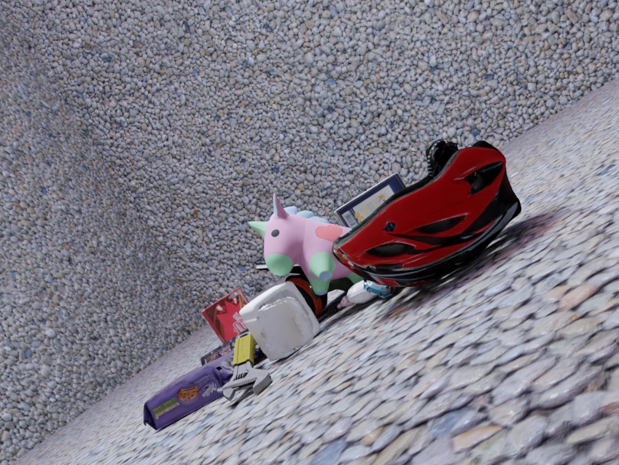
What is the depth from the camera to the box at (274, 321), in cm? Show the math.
Opposite edges: (262, 293), (299, 349)
True span parallel to the image plane ≈ 10.8 cm
Span in the image = √((299 − 262)² + (349 − 293)²) = 67 px
Focal length ≈ 670 px
Distance from the camera = focal length × true span / span in the image = 670 × 10.8 / 67 = 108.0 cm
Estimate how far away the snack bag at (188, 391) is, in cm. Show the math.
Opposite edges: (143, 418), (232, 369)
True span parallel to the image plane ≈ 17.7 cm
Span in the image = √((232 − 143)² + (418 − 369)²) = 102 px
Distance from the camera = focal length × true span / span in the image = 670 × 17.7 / 102 = 116.3 cm
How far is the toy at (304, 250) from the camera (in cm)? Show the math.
Opposite edges: (252, 228), (361, 278)
True span parallel to the image plane ≈ 20.7 cm
Span in the image = √((361 − 252)² + (278 − 228)²) = 120 px
Distance from the camera = focal length × true span / span in the image = 670 × 20.7 / 120 = 115.6 cm
